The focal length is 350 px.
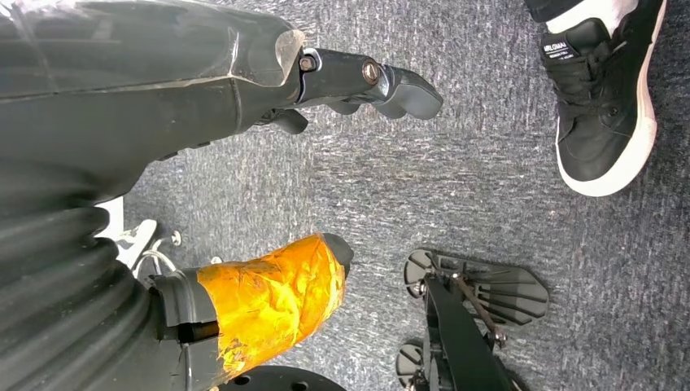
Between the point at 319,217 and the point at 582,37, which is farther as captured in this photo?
the point at 319,217

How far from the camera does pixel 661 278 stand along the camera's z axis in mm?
408

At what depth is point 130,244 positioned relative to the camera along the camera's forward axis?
99.2cm

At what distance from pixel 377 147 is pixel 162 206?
2.448 feet

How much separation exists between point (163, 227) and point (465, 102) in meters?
0.921

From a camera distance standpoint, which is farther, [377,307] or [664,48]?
[377,307]

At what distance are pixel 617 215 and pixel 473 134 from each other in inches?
8.13

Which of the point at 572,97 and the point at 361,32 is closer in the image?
the point at 572,97

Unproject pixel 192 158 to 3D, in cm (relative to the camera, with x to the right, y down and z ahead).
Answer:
(-40.9, -9.2, 93.4)

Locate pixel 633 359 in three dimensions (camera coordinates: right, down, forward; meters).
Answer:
(0.352, 0.204, 0.426)

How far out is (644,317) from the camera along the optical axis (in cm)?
41.8

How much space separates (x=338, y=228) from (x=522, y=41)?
0.427m

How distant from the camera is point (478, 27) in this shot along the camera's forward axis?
0.509 meters

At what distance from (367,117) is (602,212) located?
374 millimetres

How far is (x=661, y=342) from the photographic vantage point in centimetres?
41.1

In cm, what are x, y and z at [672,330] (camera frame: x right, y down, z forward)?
(38.0, 16.0, 40.5)

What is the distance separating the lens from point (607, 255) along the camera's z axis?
435 mm

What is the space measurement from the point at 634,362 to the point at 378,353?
1.228 feet

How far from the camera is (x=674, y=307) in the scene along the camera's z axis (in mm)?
403

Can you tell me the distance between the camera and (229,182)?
0.855 m

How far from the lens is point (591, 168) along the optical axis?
0.377 m

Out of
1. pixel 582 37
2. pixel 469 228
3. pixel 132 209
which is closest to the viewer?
pixel 582 37

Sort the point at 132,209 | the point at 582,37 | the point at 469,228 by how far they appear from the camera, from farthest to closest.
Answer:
the point at 132,209 → the point at 469,228 → the point at 582,37
